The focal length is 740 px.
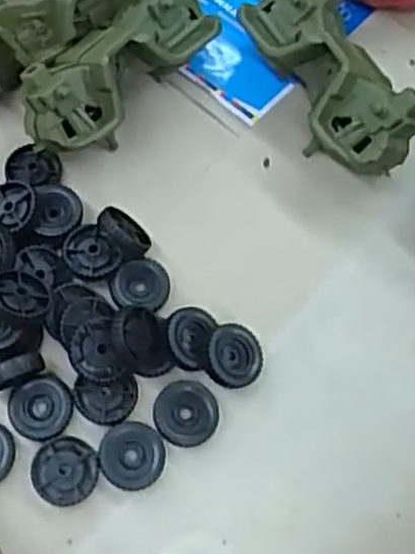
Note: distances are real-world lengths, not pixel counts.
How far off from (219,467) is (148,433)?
5.4cm

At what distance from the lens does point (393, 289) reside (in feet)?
1.91

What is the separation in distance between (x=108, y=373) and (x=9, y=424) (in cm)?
7.8

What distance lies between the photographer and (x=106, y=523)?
491 mm

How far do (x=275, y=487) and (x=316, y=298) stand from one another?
0.14 metres

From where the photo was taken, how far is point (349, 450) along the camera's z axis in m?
0.53

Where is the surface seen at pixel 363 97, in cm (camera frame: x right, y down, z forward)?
(11.4, -13.3, 55.7)

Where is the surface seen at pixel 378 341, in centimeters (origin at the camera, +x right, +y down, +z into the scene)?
(12.5, 4.7, 56.5)

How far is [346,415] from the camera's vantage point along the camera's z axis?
1.767ft

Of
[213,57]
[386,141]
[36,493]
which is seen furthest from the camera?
[213,57]

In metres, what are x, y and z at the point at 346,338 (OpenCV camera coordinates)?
(0.101, 0.045, 0.562)

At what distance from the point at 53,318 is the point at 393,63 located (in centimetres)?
37.8

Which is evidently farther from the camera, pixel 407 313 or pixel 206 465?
pixel 407 313

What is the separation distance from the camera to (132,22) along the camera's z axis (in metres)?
0.56

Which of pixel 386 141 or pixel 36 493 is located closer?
pixel 36 493

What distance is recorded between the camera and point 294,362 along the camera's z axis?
1.799 feet

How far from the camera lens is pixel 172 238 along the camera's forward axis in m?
0.57

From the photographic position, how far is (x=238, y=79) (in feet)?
2.15

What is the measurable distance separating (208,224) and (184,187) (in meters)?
0.04

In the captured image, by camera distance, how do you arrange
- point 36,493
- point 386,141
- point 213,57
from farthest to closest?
point 213,57
point 386,141
point 36,493

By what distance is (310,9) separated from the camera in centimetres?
58.0

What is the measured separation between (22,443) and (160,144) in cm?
26.2

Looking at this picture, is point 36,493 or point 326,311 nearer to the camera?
point 36,493
